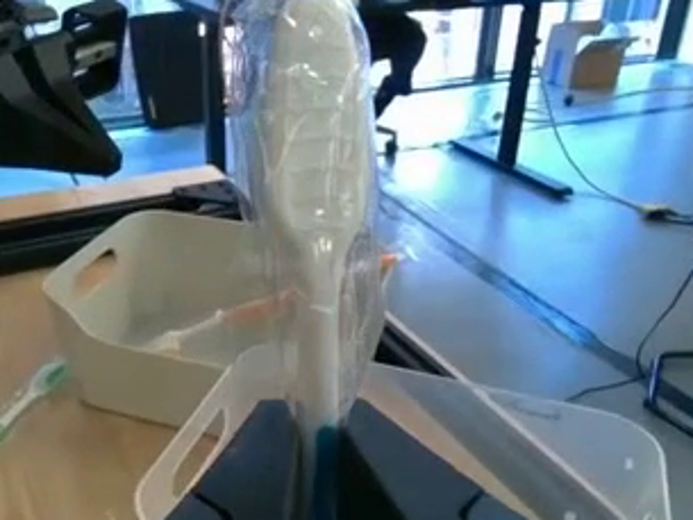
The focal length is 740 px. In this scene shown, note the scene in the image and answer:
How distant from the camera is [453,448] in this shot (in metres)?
0.427

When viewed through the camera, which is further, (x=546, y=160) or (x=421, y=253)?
(x=546, y=160)

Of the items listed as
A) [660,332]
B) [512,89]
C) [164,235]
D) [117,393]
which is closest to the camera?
[117,393]

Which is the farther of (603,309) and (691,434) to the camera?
(603,309)

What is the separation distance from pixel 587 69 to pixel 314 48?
14.941ft

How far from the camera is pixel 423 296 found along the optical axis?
7.869 ft

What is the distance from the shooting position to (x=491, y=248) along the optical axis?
2728mm

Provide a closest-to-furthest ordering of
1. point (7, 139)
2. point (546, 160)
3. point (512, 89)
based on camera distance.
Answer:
point (7, 139) → point (512, 89) → point (546, 160)

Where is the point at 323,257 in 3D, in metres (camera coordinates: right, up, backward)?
(-0.003, 0.000, -0.098)

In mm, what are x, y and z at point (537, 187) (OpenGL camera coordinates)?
(793, 303, -3262)

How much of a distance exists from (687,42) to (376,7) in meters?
3.354

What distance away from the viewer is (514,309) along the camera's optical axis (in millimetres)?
2347

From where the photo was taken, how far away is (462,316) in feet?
7.507

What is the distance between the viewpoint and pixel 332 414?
0.319ft

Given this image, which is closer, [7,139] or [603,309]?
[7,139]

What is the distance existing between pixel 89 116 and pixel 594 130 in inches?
153.00

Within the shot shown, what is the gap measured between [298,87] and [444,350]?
6.715 ft

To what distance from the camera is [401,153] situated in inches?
144.66

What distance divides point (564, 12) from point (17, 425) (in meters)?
4.318

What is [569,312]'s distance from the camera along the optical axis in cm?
234.2

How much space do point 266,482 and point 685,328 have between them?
2.432 meters

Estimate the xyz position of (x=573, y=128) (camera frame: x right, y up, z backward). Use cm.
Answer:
(113.4, 66.2, -394.5)

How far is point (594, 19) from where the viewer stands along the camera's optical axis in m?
4.374
